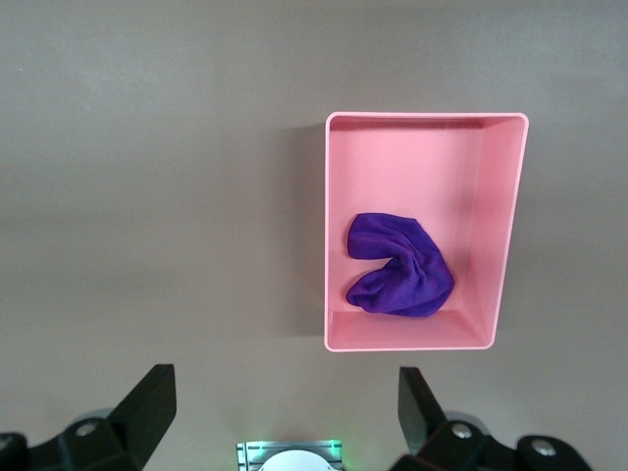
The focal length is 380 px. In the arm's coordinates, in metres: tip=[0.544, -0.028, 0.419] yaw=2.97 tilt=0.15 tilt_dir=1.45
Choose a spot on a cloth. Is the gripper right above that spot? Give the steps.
Cloth: pixel (413, 285)
Going straight down, the gripper lands at: (304, 202)
Gap right in the image ≈ 0.157 m
Gap up in the image ≈ -0.114 m
Image right, in the arm's axes = (cos(yaw), sin(yaw)) = (cos(2.97), sin(2.97)) = (-0.985, 0.171)
Image up, in the arm's axes = (-sin(yaw), cos(yaw)) = (-0.171, -0.985)
Move = gap right × image right + gap up × image up = 0.157 × (-0.985, 0.171) + (-0.114) × (-0.171, -0.985) = (-0.135, 0.139) m
New position = tip + move = (0.544, -0.028) + (-0.135, 0.139) = (0.409, 0.111) m
Distance to move = √((-0.135)² + 0.139²) = 0.194 m
Lined up (within 0.02 m)? 0.194 ≥ 0.02, so no
